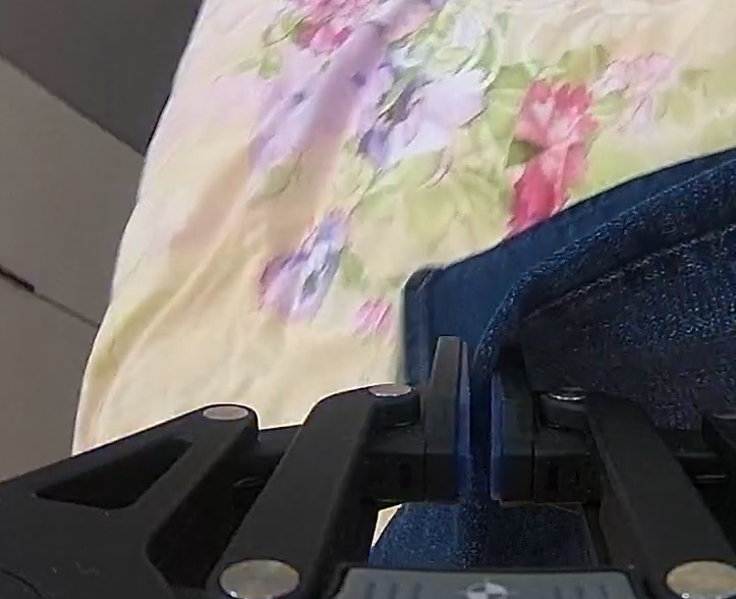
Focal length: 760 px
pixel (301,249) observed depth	44.0 centimetres
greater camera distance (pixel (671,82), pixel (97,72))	Pixel (97,72)
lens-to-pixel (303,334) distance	40.6 centimetres
